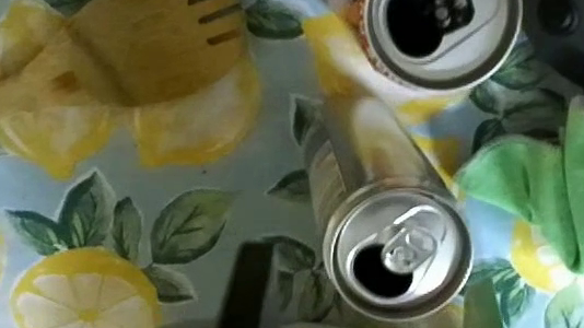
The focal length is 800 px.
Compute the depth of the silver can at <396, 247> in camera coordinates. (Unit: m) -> Estimated at 0.289 m.
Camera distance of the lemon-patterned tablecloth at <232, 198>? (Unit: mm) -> It's about 446 mm away.
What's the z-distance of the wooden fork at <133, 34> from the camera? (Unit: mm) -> Maybe 409 mm.
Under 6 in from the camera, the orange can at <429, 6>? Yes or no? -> no
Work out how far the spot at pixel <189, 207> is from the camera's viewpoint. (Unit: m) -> The camera is 0.448 m from the spot at pixel <189, 207>.
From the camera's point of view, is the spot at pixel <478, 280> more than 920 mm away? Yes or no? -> no
